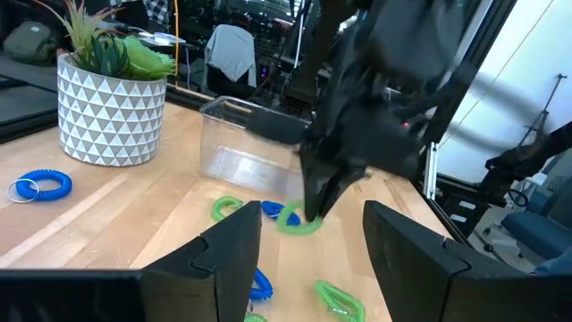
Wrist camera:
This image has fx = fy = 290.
When the blue coil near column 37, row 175 is moved to the white patterned pot near column 110, row 107, is the motion up or down in the image?
up
In the image, should the potted plant move up or down to reach the blue coil?
down
gripper close to the blue coil: should it move right or left to line up?
left
As pictured, is the potted plant to the left or the right of the gripper fingers?
left
Tell me if the white patterned pot near column 110, row 107 is on the right or left side of the gripper as shown in the photo.
left
If the gripper were moved 57 cm forward, would its fingertips stop short of the potted plant?
no
Moving 10 cm along the pointing direction, do the gripper's fingertips overshoot the white patterned pot near column 110, row 107?
no
